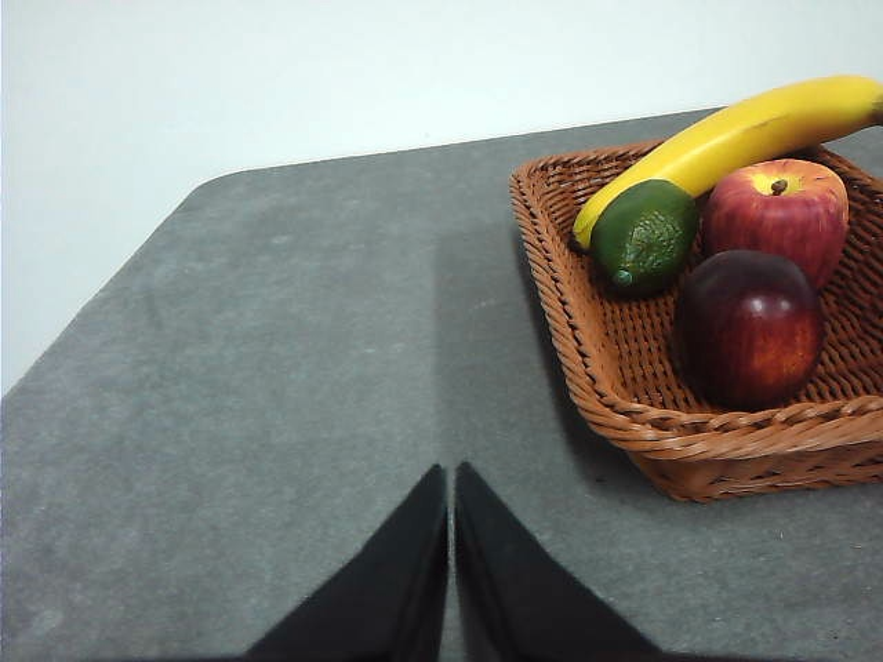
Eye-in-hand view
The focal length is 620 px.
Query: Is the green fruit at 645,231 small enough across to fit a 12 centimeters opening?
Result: Yes.
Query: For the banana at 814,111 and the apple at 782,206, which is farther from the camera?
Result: banana
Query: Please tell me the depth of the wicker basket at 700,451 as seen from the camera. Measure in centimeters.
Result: 20.3
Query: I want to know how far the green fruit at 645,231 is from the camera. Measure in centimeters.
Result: 34.1
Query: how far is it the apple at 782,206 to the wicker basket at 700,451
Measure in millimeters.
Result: 165
